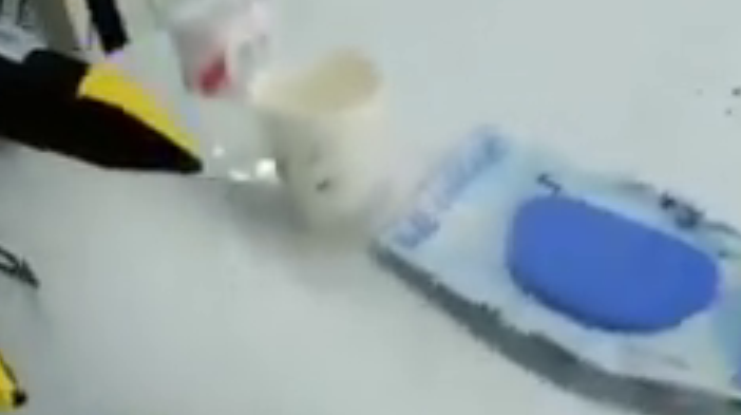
Estimate the offset from the camera to the cup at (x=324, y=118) in cm, expressed along x right, y down, z forward. -> (-4.2, -4.1, 31.3)
Give the bottle's coordinates in the camera frame, in cm, with axes x right, y down, z forward. -> (-10.4, -9.8, 34.0)
